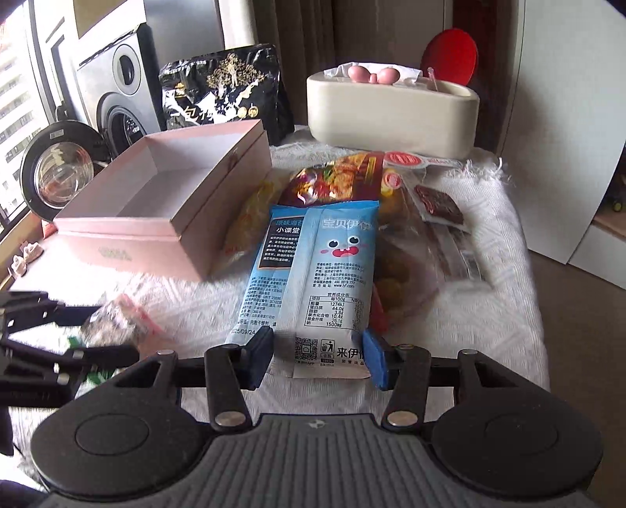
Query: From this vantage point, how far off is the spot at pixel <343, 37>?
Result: Around 605 millimeters.
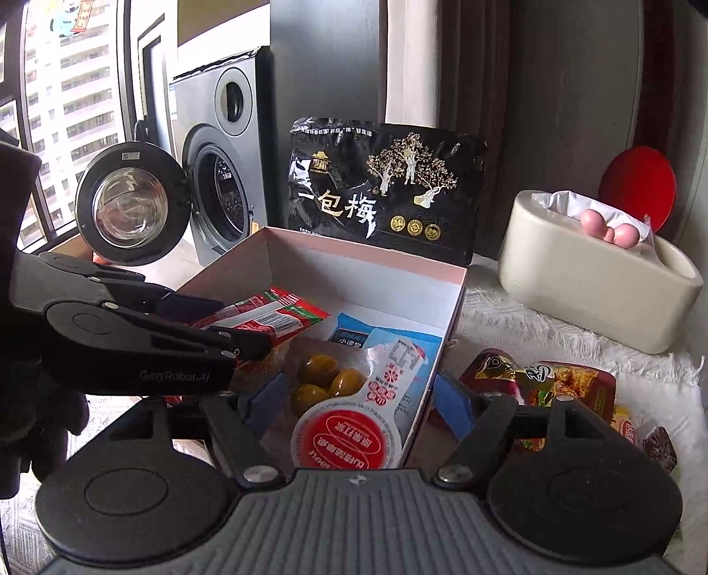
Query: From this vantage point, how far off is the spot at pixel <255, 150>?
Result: Around 714 millimeters.
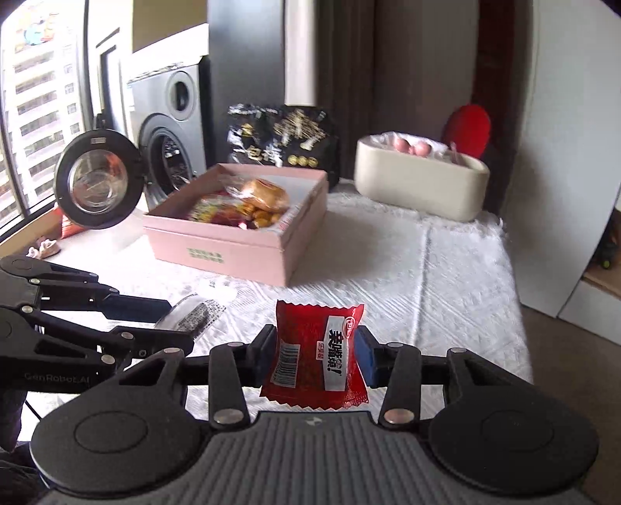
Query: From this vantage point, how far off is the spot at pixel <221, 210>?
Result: Around 376 millimeters.
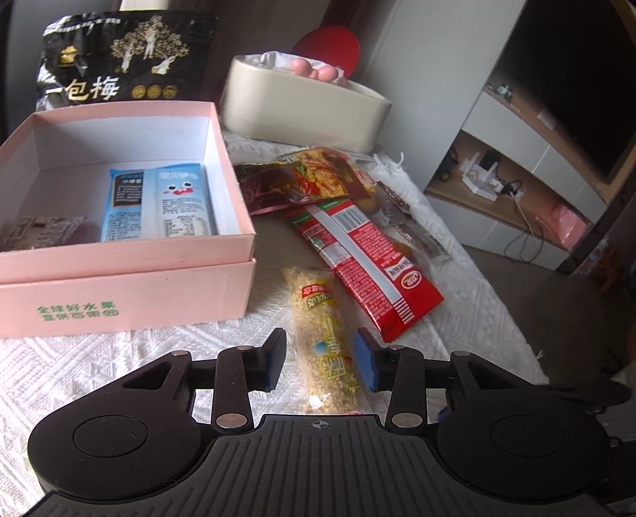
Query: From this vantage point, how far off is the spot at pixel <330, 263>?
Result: Around 230 millimeters.
